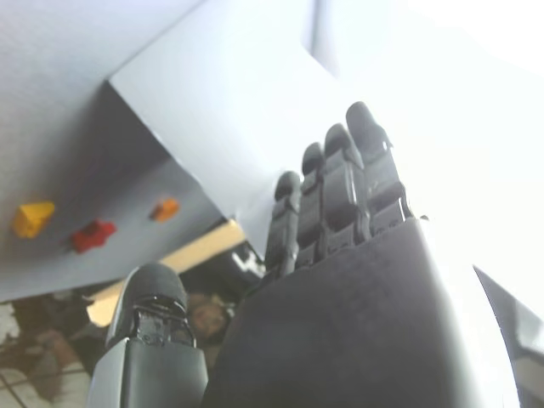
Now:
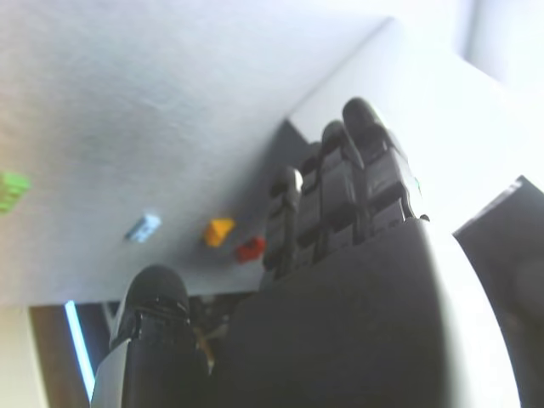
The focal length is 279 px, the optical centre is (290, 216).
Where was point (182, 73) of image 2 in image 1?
out of view
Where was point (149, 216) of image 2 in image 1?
out of view
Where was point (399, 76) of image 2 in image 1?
[231, 51]
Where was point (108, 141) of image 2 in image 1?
out of view
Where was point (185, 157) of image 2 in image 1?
out of view
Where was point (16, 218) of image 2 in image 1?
out of view
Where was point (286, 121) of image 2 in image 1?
[106, 83]
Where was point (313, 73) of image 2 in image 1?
[134, 31]
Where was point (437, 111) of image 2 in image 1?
[265, 93]
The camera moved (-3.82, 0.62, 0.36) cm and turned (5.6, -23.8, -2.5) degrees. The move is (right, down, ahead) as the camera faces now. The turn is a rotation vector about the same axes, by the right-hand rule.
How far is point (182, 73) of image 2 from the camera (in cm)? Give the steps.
In image 1: out of view, so can't triangulate
Depth by eye ≈ 20.1 cm
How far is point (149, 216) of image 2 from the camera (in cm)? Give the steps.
In image 1: out of view, so can't triangulate
Depth by eye ≈ 29.4 cm
